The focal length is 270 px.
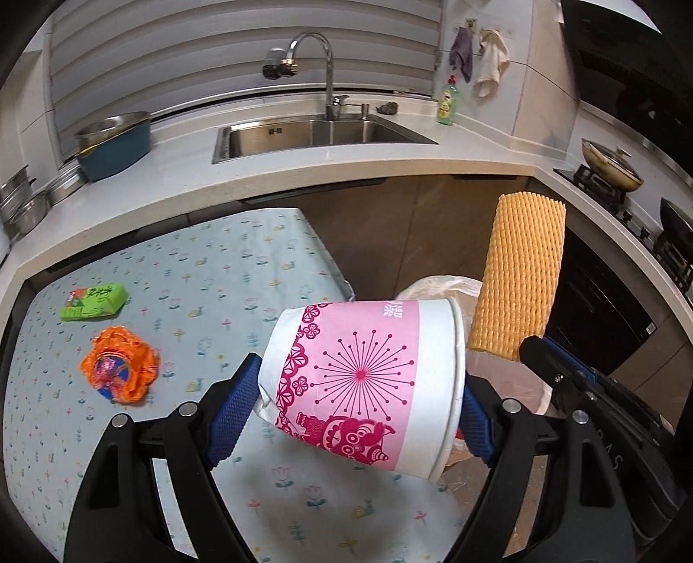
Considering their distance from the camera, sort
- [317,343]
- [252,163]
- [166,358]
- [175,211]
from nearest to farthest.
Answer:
[317,343], [166,358], [175,211], [252,163]

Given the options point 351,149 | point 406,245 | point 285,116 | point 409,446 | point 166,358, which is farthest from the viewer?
point 285,116

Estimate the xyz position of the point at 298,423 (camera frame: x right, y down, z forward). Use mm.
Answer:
(-20, 57, 95)

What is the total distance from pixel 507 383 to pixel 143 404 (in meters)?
0.501

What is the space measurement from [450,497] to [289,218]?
446 mm

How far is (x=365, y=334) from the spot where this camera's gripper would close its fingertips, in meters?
0.027

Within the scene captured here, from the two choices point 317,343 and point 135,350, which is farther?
point 135,350

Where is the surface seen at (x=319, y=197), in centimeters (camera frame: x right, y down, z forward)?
(-5.6, -16.7, 51.3)

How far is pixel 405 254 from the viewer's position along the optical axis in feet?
2.455

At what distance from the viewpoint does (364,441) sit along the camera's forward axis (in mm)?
86

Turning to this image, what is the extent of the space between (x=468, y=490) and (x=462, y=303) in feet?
2.586

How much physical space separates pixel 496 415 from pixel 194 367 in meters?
0.272

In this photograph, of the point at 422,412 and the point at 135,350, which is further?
the point at 135,350

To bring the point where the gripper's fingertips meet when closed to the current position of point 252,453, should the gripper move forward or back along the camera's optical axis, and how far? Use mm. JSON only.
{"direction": "forward", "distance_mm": 53}

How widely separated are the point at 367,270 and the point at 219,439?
0.673 metres

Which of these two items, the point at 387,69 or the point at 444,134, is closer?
the point at 444,134

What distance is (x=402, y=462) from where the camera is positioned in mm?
81

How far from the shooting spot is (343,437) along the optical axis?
0.089 m

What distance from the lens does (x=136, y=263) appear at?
0.345 m

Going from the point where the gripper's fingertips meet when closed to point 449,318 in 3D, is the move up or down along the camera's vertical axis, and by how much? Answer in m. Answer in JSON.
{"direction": "up", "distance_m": 0.019}

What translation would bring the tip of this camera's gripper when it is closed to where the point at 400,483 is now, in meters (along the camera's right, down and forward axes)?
(0.044, 0.133, 0.041)

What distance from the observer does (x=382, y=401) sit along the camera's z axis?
9.0 centimetres

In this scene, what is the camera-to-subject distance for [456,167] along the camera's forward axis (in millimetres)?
571

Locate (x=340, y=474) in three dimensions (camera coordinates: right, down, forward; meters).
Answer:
(-0.006, 0.159, 0.178)

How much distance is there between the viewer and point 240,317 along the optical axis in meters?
0.288

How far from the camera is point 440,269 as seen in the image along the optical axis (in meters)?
0.876

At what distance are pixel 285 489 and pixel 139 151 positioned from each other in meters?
0.886
